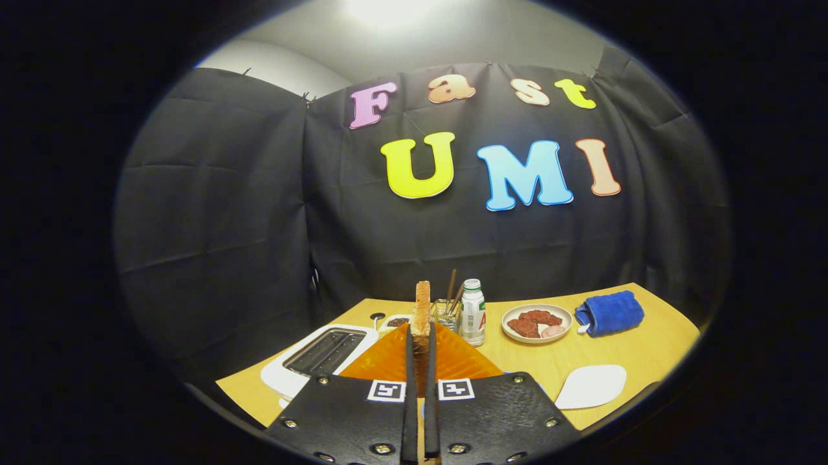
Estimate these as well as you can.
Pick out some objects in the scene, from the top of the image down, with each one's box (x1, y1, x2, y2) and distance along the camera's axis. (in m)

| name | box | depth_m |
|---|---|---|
| yellow letter u | [380, 132, 455, 198] | 0.878 |
| blue letter m | [477, 140, 574, 211] | 0.715 |
| white bottle | [460, 279, 486, 347] | 0.451 |
| glass cup | [430, 299, 460, 333] | 0.560 |
| bowl of food | [501, 304, 573, 344] | 0.490 |
| bowl of food | [378, 315, 411, 338] | 0.606 |

